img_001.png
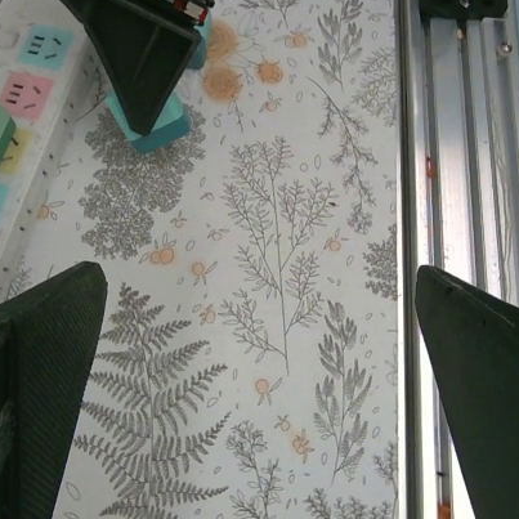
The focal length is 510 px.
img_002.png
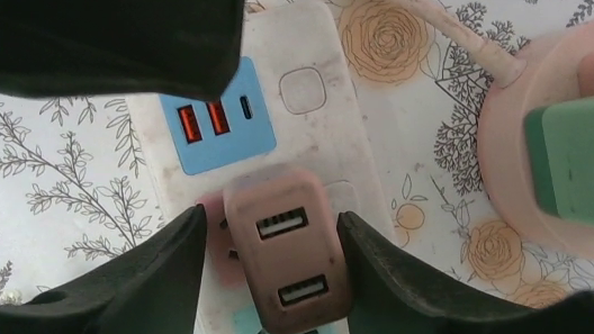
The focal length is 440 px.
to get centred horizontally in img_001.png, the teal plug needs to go right.
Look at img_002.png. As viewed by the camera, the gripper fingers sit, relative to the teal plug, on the left.
